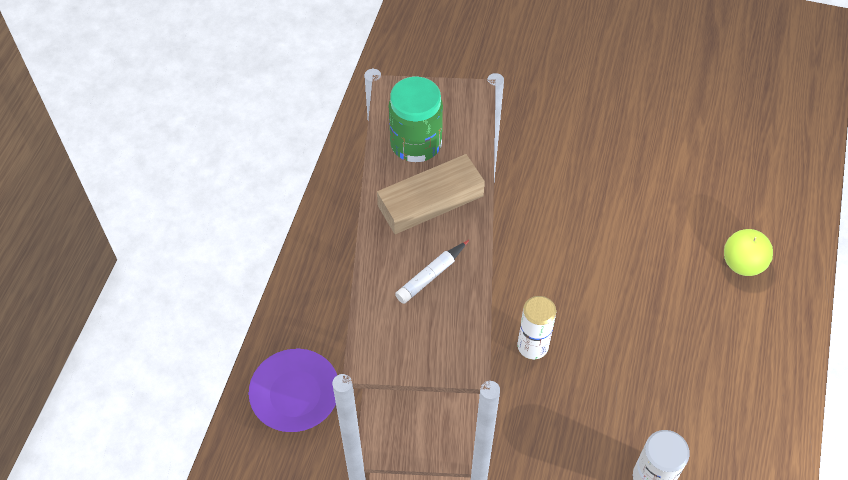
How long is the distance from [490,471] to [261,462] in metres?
0.368

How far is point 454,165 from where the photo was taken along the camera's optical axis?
1303mm

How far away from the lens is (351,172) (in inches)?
79.44

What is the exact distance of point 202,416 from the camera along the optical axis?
2671 mm

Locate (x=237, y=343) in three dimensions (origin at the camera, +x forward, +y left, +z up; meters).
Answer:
(2.780, 0.486, -0.270)

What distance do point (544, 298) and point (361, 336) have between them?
1.874 ft

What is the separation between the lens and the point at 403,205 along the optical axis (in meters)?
1.271

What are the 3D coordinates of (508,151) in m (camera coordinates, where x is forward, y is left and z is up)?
(2.044, -0.162, 0.170)

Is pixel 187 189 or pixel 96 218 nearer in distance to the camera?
pixel 96 218

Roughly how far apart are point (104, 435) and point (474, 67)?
4.319 ft

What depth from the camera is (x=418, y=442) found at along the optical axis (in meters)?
1.431

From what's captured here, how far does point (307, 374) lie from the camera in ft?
5.872

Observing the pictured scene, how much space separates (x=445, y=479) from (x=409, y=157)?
599mm

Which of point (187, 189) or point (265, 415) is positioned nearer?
point (265, 415)

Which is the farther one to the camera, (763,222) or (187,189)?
(187,189)

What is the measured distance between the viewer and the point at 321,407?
5.746 feet

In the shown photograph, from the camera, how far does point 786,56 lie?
2.173 metres
